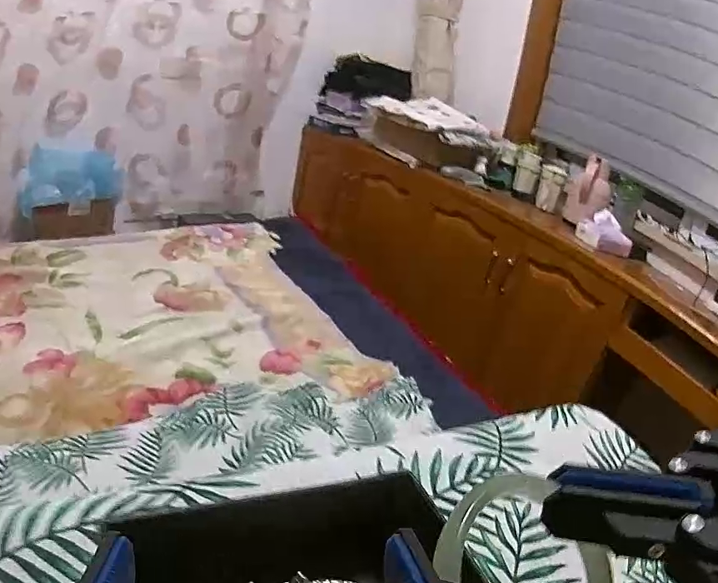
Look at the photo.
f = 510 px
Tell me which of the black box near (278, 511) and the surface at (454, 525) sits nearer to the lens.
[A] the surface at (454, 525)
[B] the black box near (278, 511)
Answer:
A
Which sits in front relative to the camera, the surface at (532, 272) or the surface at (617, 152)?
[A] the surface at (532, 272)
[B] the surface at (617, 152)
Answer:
A
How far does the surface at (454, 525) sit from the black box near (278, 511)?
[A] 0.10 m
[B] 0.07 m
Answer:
B
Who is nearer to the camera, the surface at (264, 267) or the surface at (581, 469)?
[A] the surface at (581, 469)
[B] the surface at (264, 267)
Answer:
A
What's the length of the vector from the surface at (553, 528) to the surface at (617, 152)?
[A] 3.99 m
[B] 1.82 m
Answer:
B
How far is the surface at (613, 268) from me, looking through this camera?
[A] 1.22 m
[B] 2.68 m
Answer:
A
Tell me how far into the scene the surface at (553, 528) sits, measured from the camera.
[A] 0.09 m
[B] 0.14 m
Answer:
B
